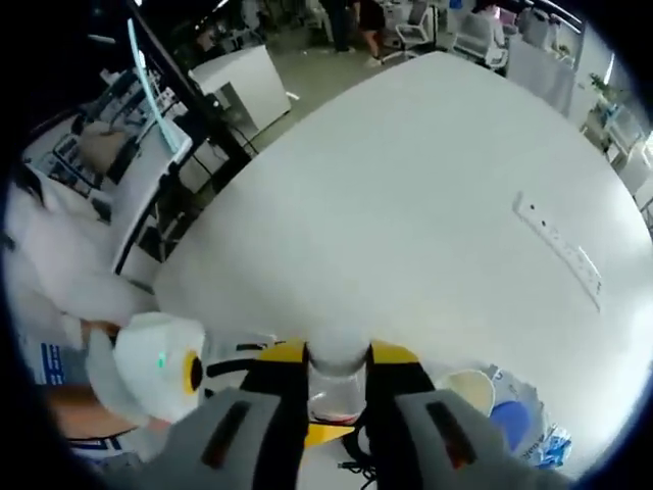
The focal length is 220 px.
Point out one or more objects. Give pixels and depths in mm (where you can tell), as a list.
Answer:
- cup [468, 392]: 130 mm
- blue wrapper [555, 448]
- white power strip [556, 250]

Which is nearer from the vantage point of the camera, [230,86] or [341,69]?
[230,86]

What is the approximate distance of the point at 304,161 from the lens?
36.1 cm

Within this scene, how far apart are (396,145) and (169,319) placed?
0.383 m

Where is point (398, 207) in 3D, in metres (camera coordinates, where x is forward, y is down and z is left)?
(0.291, -0.058, -0.088)

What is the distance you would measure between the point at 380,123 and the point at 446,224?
0.242 m

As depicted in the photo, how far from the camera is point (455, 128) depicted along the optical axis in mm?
325

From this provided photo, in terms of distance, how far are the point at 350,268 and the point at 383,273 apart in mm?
42

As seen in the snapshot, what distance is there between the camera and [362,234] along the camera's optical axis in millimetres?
288

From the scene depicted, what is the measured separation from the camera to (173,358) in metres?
0.074

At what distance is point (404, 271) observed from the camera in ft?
0.848

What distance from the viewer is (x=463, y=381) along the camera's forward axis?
0.136 meters

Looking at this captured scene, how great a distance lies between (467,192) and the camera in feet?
0.904

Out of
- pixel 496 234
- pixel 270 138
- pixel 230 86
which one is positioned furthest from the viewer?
pixel 270 138

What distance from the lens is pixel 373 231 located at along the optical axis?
0.938 feet

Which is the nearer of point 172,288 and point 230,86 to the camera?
point 172,288

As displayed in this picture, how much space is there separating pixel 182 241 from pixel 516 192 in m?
0.642

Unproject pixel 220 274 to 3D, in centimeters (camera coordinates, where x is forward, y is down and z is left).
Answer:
(31.6, 4.2, 18.9)
